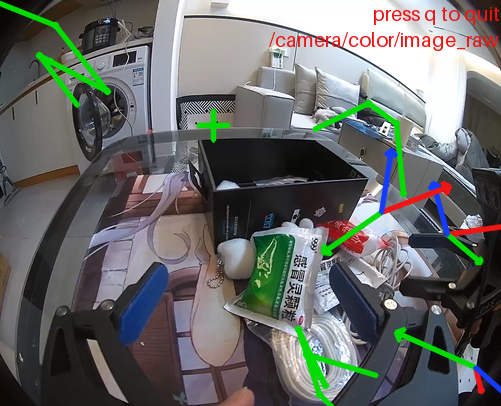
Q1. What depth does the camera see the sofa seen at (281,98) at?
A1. Close to 35.7 inches.

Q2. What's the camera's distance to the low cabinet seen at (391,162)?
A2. Approximately 25.3 inches.

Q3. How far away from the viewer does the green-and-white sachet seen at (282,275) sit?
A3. 5.2 inches, roughly.

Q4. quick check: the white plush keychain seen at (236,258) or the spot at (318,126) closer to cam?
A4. The white plush keychain seen at (236,258).

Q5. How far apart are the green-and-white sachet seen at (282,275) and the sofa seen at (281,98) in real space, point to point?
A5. The distance is about 40.0 inches.

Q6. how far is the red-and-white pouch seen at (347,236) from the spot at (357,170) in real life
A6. It's about 3.5 inches.

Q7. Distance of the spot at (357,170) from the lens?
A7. Estimated at 8.1 inches.

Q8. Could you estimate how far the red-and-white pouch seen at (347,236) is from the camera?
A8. It's 6.7 inches away.

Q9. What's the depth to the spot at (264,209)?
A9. It's 6.5 inches away.

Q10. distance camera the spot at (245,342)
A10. Its depth is about 4.7 inches.

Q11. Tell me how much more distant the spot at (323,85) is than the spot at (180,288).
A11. Estimated 42.2 inches.

